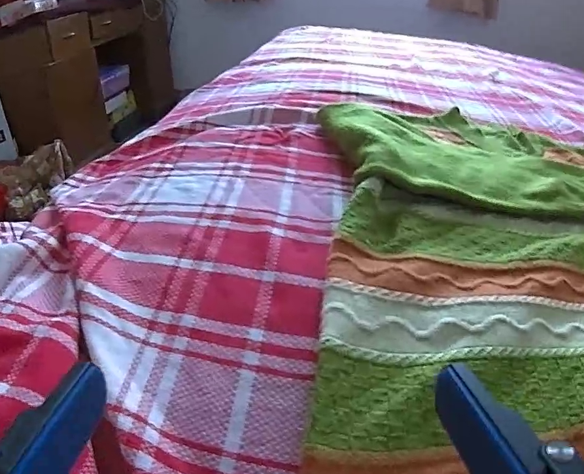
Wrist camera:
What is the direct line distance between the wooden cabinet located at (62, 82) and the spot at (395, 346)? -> 163.3 centimeters.
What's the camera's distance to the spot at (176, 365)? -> 18.9 centimeters.
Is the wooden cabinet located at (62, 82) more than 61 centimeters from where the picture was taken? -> Yes.
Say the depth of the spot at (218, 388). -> 18.2 centimeters.
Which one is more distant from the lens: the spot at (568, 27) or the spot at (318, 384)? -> The spot at (568, 27).
